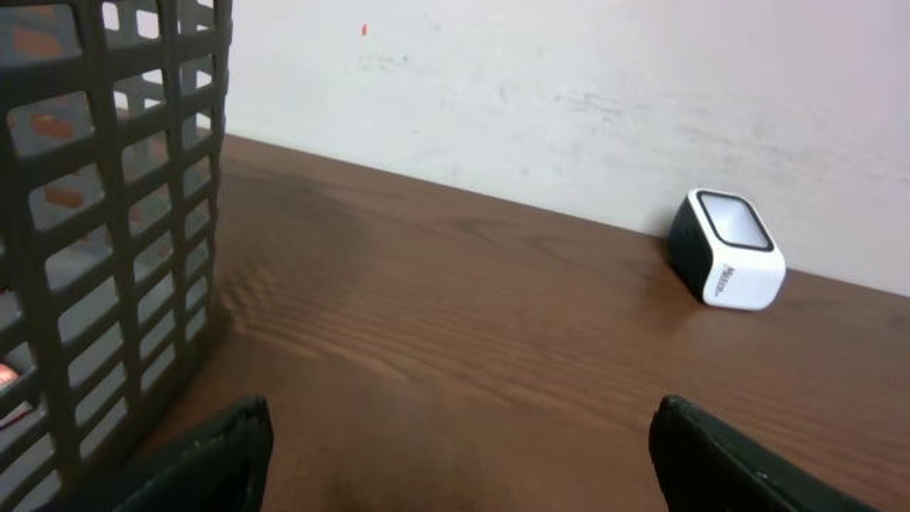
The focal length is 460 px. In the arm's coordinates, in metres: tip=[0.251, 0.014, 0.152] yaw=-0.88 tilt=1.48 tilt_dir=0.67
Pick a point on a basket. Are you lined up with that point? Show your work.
Basket: at (115, 64)
Where the gripper would land if it went straight down: below the image
Offset right in the image: about -0.114 m
Offset up in the image: about 0.088 m
Image right, in the arm's axes = (cos(yaw), sin(yaw)) = (cos(-0.88), sin(-0.88)) = (0.637, -0.771)
Image up, in the arm's axes = (-sin(yaw), cos(yaw)) = (0.771, 0.637)
Move = offset right * image right + offset up * image up = -0.114 * (0.637, -0.771) + 0.088 * (0.771, 0.637) = (-0.005, 0.144) m
New position = tip + move = (0.251, 0.014) + (-0.005, 0.144) = (0.246, 0.158) m
Distance to move = sqrt((-0.005)^2 + 0.144^2) = 0.144 m
Lined up (within 0.02 m)? 0.144 >= 0.02, so no
